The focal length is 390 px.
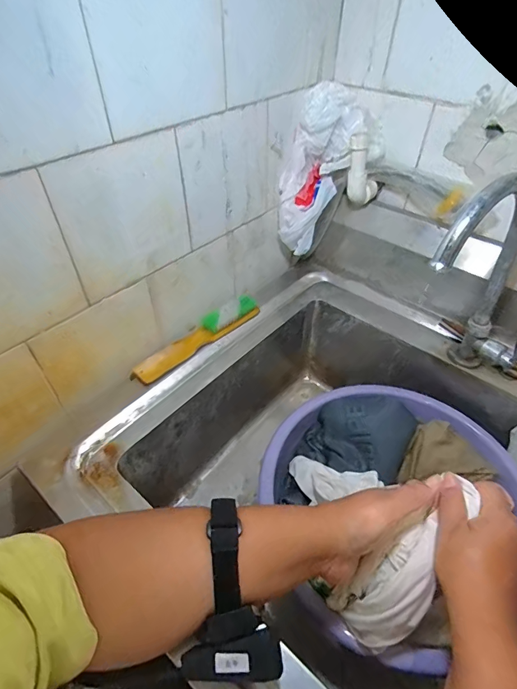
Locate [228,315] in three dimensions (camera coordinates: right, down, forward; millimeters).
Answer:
(-46, -45, 589)

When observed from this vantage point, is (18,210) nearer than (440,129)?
Yes

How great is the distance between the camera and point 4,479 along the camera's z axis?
0.45 meters

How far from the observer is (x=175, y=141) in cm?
41.9

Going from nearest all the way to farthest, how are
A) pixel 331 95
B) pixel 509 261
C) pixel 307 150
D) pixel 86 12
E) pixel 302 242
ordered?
pixel 86 12 → pixel 509 261 → pixel 331 95 → pixel 307 150 → pixel 302 242

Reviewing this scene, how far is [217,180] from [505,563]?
1.619 ft

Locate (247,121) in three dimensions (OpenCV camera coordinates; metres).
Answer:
(-0.014, -0.278, 0.482)

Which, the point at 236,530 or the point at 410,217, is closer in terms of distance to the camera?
the point at 236,530

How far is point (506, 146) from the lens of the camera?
0.47m

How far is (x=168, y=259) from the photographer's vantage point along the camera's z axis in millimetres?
493

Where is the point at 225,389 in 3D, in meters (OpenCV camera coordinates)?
(-0.048, 0.066, 0.566)

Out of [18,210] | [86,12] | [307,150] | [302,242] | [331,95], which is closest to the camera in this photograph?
[86,12]

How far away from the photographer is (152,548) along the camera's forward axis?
0.29 m

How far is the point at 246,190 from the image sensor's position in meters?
0.54

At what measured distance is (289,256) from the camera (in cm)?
67.7

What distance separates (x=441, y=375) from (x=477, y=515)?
0.26 meters

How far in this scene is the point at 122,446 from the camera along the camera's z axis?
452mm

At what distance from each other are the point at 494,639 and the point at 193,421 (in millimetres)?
388

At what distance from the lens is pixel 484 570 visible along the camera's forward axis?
1.002 feet

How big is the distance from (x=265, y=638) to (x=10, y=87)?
0.49m

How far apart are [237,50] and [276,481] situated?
1.730 ft

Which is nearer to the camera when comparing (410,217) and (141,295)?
(141,295)

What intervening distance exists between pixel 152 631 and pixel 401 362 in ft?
1.57
